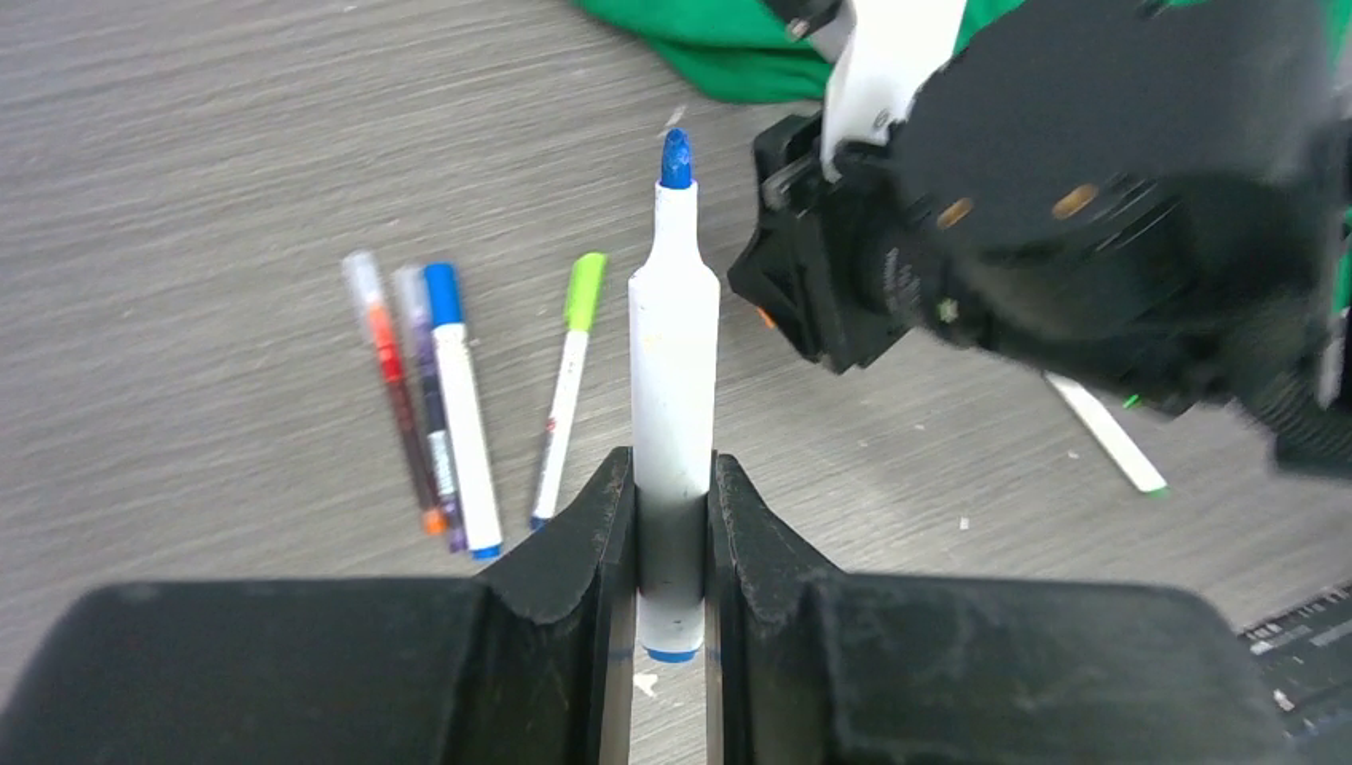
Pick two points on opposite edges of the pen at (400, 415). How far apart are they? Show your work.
Actual size: about 14.3 cm
Opposite edges: (355, 252), (434, 534)
Size in pixels = sqrt((434 - 355)^2 + (534 - 252)^2) = 293 px
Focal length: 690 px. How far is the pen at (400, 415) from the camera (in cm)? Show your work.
Depth = focal length * actual size / size in pixels = 690 * 14.3 / 293 = 33.7 cm
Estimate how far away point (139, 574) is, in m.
0.312
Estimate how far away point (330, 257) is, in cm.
33.8
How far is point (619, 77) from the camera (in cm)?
37.1
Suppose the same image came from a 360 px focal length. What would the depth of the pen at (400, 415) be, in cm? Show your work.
Depth = focal length * actual size / size in pixels = 360 * 14.3 / 293 = 17.6 cm
